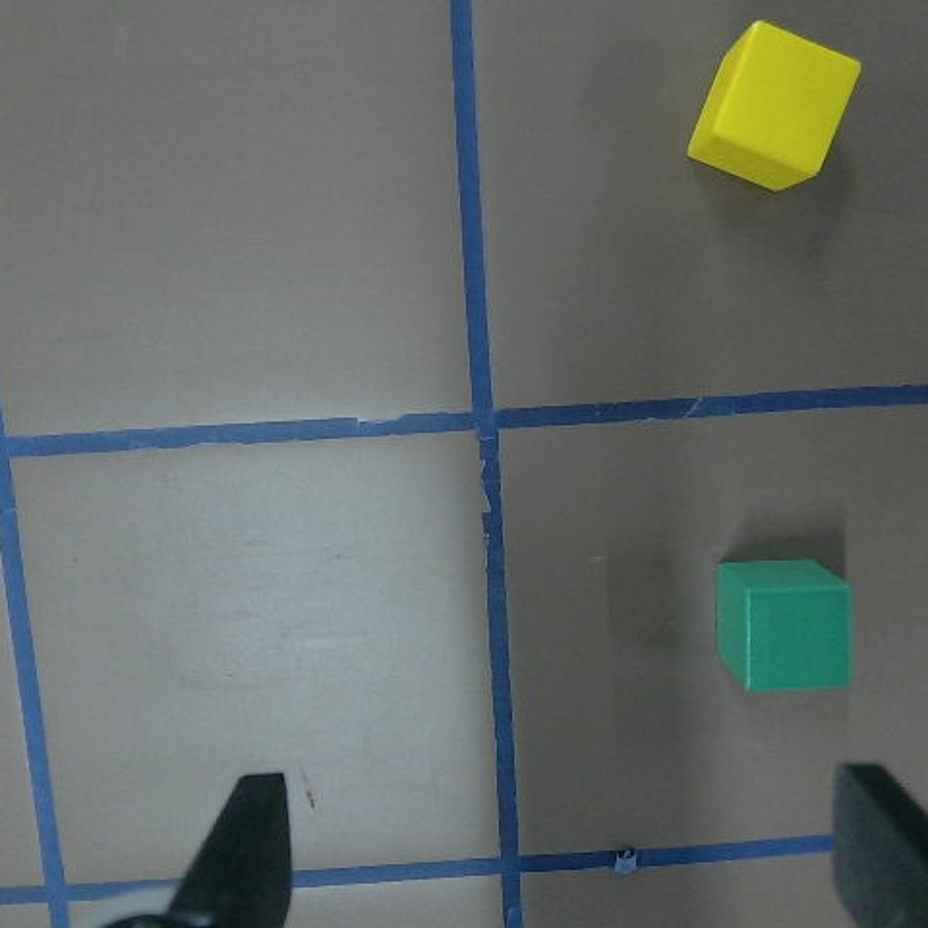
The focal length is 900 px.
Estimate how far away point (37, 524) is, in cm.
44.6
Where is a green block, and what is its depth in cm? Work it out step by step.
Position in the image: (787, 623)
Opposite edges: (718, 625), (851, 625)
Apparent size = 851 - 718 = 133 px
Physical size ≈ 6.2 cm
Distance = focal length * physical size / apparent size = 900 * 6.2 / 133 = 42.0 cm
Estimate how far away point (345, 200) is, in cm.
42.6
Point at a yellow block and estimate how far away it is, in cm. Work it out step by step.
Position in the image: (774, 101)
Opposite edges: (744, 181), (803, 38)
Apparent size = sqrt((803 - 744)^2 + (181 - 38)^2) = 155 px
Physical size ≈ 6.4 cm
Distance = focal length * physical size / apparent size = 900 * 6.4 / 155 = 37.2 cm
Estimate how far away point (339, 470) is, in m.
0.445
